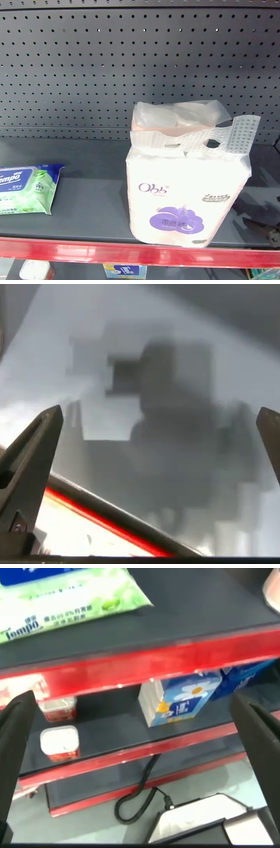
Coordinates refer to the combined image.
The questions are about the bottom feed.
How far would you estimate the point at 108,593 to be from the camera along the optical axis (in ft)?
0.89

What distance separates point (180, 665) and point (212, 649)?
0.04 meters

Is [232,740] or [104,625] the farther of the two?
[232,740]

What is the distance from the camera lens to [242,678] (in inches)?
27.89

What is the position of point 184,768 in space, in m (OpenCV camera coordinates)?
(0.186, 0.253, 1.083)

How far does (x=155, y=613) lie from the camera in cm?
31.8

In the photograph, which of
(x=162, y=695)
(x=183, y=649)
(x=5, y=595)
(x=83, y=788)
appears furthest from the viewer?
(x=83, y=788)

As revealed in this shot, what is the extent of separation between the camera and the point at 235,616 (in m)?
0.33

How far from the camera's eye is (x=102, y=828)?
106.4cm

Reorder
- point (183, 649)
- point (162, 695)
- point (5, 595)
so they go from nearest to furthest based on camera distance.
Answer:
point (5, 595) → point (183, 649) → point (162, 695)

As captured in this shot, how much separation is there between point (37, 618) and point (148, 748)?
1.643 ft

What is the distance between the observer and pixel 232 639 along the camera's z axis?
0.32 metres

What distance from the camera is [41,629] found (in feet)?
0.89

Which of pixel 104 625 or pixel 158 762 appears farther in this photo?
pixel 158 762

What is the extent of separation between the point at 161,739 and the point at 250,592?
42.8 centimetres

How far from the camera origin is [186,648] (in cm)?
30.7

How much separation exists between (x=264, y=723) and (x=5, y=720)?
0.11m

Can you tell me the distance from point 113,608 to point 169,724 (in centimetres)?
47.8

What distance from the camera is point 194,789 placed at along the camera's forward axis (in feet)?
3.90

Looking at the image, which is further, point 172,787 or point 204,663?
point 172,787

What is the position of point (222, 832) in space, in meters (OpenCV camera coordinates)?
(0.103, 0.157, 0.331)

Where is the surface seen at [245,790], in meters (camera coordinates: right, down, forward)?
(0.485, 0.379, 1.226)

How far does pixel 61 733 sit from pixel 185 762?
65.1cm
